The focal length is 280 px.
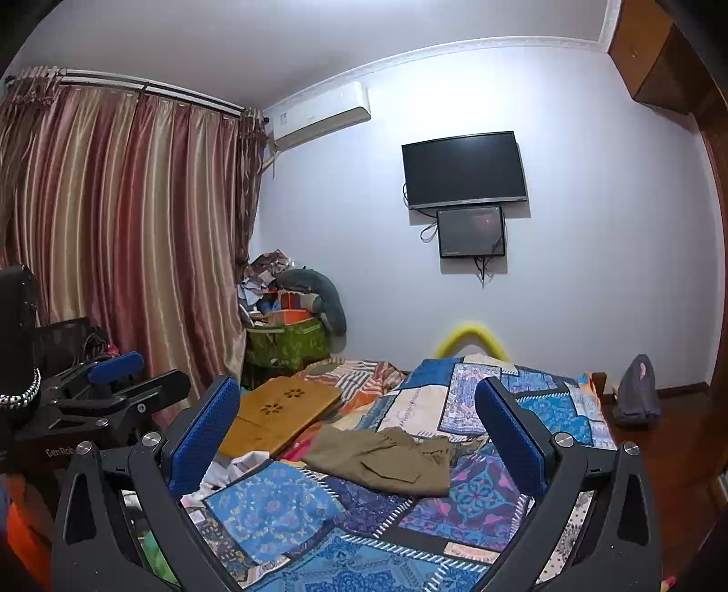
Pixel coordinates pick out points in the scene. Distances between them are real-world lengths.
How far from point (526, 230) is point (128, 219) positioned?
240.4 centimetres

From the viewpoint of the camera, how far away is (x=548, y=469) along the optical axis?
64 millimetres

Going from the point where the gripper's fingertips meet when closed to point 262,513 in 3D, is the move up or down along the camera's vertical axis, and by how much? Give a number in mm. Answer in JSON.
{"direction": "down", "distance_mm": 335}

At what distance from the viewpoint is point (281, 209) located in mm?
2248

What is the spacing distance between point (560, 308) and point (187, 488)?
1816 millimetres

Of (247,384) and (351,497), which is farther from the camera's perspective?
(247,384)

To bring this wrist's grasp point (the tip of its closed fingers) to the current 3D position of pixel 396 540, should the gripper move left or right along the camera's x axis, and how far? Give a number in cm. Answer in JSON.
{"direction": "right", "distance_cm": 5.8}

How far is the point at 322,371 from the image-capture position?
1.32 m

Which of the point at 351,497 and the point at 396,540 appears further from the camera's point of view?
the point at 351,497

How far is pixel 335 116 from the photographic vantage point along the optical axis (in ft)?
5.73

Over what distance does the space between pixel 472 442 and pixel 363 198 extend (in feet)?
5.52

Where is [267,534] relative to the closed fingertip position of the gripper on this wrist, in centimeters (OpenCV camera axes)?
(-14.5, 34.3, 19.6)

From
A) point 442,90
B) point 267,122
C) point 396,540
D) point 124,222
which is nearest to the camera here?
point 396,540

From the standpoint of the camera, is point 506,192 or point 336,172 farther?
point 336,172

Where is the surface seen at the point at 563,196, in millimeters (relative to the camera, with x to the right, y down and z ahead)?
(1227, -620, 1238)

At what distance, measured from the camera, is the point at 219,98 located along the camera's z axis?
1.73 metres

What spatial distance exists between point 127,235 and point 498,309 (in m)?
2.32

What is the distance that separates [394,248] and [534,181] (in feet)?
3.36

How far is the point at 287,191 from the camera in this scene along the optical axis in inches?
86.30

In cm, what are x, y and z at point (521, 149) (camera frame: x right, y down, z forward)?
(100.4, -92.7, 130.3)

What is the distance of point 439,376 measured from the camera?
2.980 ft

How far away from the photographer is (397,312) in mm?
1875

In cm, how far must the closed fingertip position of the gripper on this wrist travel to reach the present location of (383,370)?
117.1

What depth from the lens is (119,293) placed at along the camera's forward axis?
1.22 metres

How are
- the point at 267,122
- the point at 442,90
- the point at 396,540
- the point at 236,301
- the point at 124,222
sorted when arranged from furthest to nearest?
1. the point at 267,122
2. the point at 236,301
3. the point at 442,90
4. the point at 124,222
5. the point at 396,540

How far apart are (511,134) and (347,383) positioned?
5.456 ft

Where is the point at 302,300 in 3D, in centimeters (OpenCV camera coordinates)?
(-37.3, -0.9, 196.3)
